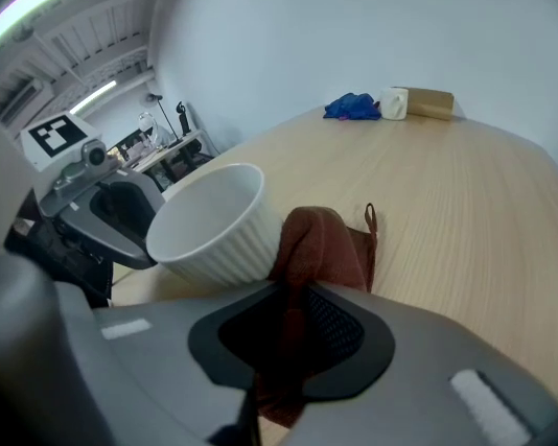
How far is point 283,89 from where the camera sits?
0.81 m

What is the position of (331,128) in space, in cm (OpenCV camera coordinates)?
(15.3, -27.6, 39.8)

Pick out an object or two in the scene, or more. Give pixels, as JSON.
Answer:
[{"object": "mug", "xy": [214, 227]}, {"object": "brown cloth", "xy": [320, 241]}]

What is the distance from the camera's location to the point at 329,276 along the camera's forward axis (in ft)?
0.36

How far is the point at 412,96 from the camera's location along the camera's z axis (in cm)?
30.8

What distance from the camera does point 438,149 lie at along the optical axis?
0.20m

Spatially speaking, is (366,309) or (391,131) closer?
(366,309)

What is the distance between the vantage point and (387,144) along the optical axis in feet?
0.86

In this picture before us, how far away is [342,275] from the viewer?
0.11m

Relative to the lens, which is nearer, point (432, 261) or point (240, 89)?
point (432, 261)

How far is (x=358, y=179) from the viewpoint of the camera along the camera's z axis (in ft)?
0.71

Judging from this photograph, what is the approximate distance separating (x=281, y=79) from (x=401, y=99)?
0.81 m

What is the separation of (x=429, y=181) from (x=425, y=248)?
12.5cm

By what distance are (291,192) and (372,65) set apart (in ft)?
2.29

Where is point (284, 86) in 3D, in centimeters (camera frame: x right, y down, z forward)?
(1.8, -85.9, 78.1)

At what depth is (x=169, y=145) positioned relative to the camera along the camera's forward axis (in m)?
1.39

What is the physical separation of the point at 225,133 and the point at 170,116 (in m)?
2.40

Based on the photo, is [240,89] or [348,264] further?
[240,89]
